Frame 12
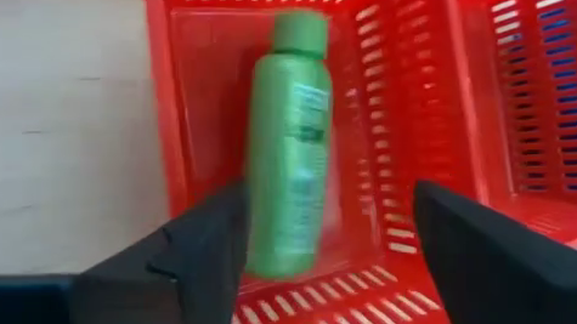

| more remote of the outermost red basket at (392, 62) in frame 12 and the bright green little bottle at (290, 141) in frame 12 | The outermost red basket |
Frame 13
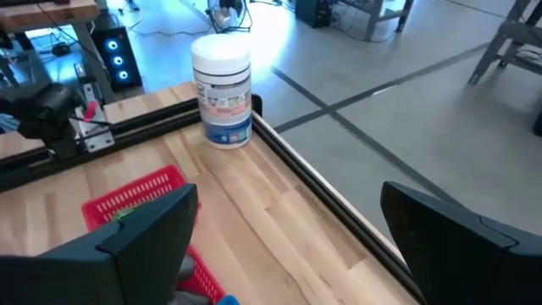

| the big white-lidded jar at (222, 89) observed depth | 0.490 meters |
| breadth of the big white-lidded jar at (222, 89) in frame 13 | 0.099 meters |
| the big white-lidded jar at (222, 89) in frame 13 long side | 0.225 meters |
